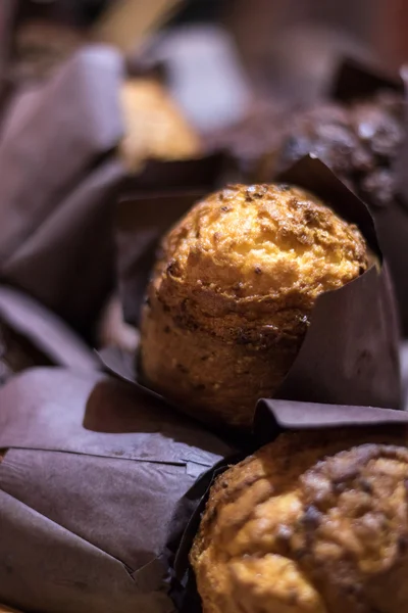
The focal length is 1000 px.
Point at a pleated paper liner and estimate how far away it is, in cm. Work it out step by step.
Pixel: (337, 316)
Edges: (120, 228), (396, 348)
Apparent size = sqrt((396 - 120)**2 + (348 - 228)**2) = 301 px
True size ~ 10.2 cm
Distance = focal length * true size / apparent size = 1000 * 10.2 / 301 = 33.9 cm
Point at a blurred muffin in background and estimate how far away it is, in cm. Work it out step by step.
Pixel: (351, 143)
Edges: (285, 138), (400, 145)
Apparent size = sqrt((400 - 285)**2 + (145 - 138)**2) = 115 px
True size ~ 5.1 cm
Distance = focal length * true size / apparent size = 1000 * 5.1 / 115 = 44.3 cm
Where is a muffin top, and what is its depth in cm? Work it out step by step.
Pixel: (256, 254)
Edges: (156, 269), (362, 238)
Apparent size = sqrt((362 - 156)**2 + (269 - 238)**2) = 208 px
True size ~ 6.8 cm
Distance = focal length * true size / apparent size = 1000 * 6.8 / 208 = 32.7 cm
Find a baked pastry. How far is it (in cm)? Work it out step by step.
Pixel: (240, 295)
Edges: (170, 397), (309, 193)
Apparent size = sqrt((309 - 170)**2 + (397 - 193)**2) = 247 px
True size ~ 8.1 cm
Distance = focal length * true size / apparent size = 1000 * 8.1 / 247 = 32.8 cm
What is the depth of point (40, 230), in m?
0.467
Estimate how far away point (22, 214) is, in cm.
46.5
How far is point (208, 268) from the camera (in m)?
0.324
